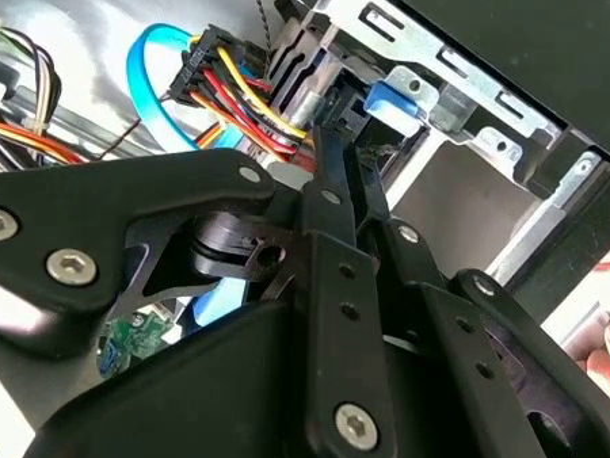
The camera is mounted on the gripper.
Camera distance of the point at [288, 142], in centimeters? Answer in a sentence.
Seen from the camera, the point at [288, 142] lies at a depth of 16.5 centimeters.

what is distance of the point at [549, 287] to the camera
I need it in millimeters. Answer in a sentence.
The point at [549, 287] has a depth from the camera of 176 millimeters.

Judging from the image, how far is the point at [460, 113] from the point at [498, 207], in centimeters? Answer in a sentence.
Going straight from the point at [460, 113] to the point at [498, 207] covers 5.2 centimeters.

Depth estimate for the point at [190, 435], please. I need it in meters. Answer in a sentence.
From where the picture was taken, the point at [190, 435] is about 0.062 meters away.

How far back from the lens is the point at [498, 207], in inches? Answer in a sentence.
Seen from the camera, the point at [498, 207] lies at a depth of 7.8 inches.

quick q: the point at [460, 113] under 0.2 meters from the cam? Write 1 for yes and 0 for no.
1

